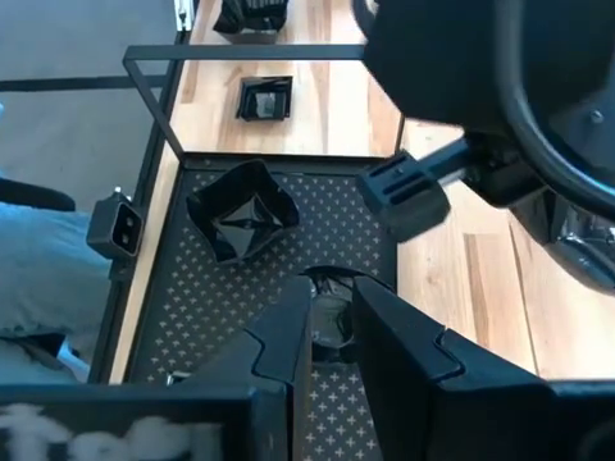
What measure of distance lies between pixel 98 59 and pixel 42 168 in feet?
1.879

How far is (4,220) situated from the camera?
2.065 feet

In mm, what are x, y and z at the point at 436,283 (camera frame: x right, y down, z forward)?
(116, 48, 379)

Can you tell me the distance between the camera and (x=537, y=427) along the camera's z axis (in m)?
0.042

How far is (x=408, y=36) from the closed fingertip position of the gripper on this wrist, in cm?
7.2

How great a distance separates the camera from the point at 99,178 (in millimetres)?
1473

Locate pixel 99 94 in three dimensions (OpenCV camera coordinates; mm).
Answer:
(-849, -556, 1671)

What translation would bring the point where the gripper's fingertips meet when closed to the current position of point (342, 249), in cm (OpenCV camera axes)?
(2.5, 0.0, 29.1)

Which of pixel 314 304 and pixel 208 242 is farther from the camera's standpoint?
pixel 208 242

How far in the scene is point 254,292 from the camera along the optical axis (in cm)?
38.9

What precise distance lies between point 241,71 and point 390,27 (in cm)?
44.1

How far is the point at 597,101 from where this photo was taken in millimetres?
152

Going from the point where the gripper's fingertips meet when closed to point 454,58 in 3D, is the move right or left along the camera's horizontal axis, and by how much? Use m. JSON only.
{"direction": "right", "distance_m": 0.030}

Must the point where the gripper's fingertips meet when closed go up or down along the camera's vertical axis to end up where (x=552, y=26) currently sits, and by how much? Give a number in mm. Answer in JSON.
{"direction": "up", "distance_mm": 69}

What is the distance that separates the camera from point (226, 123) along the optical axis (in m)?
0.480

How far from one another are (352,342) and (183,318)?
6.18 inches

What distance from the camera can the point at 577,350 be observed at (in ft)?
1.135

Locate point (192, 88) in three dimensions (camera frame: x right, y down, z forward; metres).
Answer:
(-0.141, -0.174, 0.509)

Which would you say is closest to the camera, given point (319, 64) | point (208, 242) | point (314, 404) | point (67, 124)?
point (314, 404)

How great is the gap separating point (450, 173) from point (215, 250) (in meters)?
0.244

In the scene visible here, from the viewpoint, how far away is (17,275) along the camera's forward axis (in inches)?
23.81

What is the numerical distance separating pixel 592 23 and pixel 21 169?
1835mm

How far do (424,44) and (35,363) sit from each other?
715 millimetres

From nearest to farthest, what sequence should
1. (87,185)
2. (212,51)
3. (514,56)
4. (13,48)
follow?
1. (514,56)
2. (212,51)
3. (87,185)
4. (13,48)

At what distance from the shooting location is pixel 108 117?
1606 mm

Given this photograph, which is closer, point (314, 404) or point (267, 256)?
point (314, 404)

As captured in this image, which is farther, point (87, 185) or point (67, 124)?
point (67, 124)
